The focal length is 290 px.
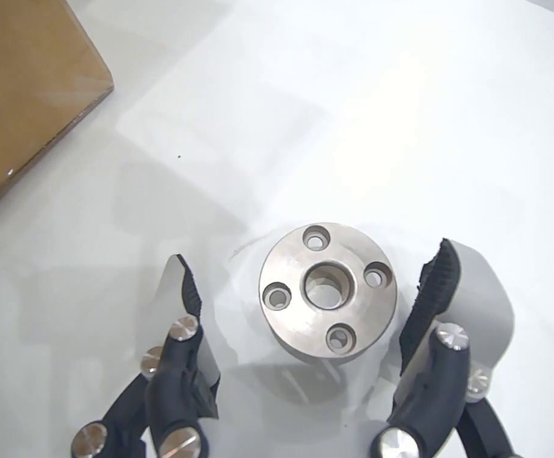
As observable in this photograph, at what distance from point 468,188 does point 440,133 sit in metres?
0.041

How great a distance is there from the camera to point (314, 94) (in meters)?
0.194

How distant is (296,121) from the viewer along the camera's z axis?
7.37 inches

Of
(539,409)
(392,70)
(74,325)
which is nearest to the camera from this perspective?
(539,409)

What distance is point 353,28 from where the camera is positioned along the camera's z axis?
8.49 inches

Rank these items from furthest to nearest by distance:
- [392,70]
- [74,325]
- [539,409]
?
1. [392,70]
2. [74,325]
3. [539,409]

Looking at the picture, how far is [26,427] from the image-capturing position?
13.4 cm

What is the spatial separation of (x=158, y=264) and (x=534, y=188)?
222mm

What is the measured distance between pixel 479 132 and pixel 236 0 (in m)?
0.207

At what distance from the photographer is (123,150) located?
18.9 centimetres

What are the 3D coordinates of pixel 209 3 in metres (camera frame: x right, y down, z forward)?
(-0.054, -0.175, 0.237)

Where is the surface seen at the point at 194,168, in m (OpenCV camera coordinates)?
(-0.050, -0.035, 0.180)

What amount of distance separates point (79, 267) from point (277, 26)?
8.24 inches

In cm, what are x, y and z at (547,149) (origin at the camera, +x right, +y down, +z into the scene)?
(17.0, -5.1, 16.7)

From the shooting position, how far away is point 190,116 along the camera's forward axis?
19.5cm

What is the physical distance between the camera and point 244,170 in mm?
176

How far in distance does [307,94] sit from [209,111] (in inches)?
2.53

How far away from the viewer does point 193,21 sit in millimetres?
229

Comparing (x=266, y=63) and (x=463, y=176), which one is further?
(x=266, y=63)

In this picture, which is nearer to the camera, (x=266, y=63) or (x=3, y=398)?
(x=3, y=398)

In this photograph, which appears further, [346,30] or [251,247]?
[346,30]

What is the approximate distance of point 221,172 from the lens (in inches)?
6.97

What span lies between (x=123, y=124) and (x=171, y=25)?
9.3 centimetres
